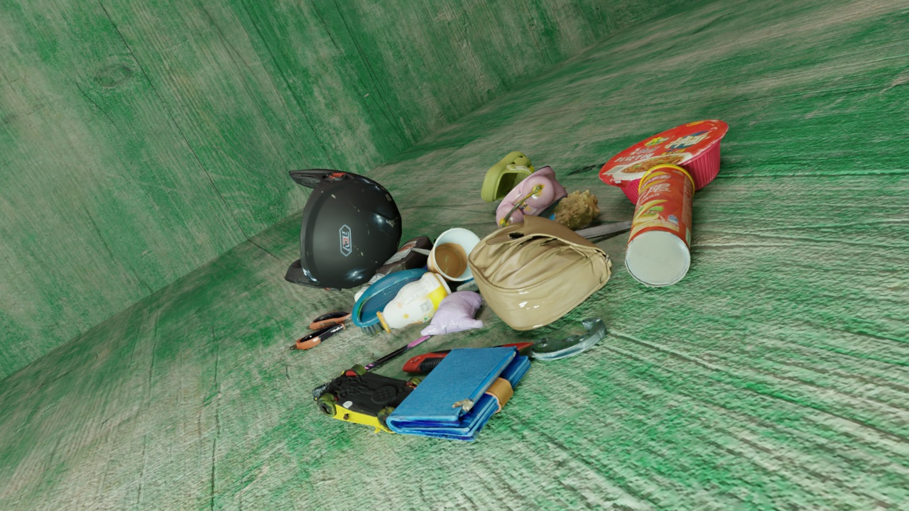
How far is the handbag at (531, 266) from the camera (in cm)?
82.4
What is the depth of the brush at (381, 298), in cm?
100.6
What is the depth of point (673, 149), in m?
0.933
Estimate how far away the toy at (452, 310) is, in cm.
88.0
